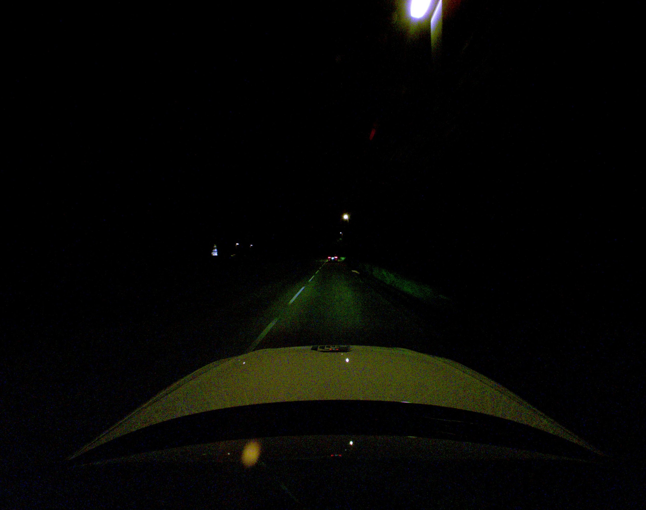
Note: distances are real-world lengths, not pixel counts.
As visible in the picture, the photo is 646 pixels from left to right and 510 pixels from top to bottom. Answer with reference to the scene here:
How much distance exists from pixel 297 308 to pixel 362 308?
1.85 meters

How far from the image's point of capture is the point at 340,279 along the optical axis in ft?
48.3

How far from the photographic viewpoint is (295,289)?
10.9 meters

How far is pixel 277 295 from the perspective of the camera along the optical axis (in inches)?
374

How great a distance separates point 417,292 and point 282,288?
638cm

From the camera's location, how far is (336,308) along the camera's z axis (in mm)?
6968

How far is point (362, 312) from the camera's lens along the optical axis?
6401 millimetres

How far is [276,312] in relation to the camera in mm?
6581

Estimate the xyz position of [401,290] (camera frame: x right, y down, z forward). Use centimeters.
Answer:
(264, 132, 865)

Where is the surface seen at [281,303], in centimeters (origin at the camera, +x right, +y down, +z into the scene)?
(-149, 160, 779)

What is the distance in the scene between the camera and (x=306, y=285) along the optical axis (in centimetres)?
1231

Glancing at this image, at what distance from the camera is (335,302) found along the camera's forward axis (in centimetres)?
776

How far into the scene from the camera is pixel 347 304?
7.40 m

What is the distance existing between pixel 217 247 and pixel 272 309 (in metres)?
8.83

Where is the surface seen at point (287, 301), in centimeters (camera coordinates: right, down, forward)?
(-135, 159, 814)

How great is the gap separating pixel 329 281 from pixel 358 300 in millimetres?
6101
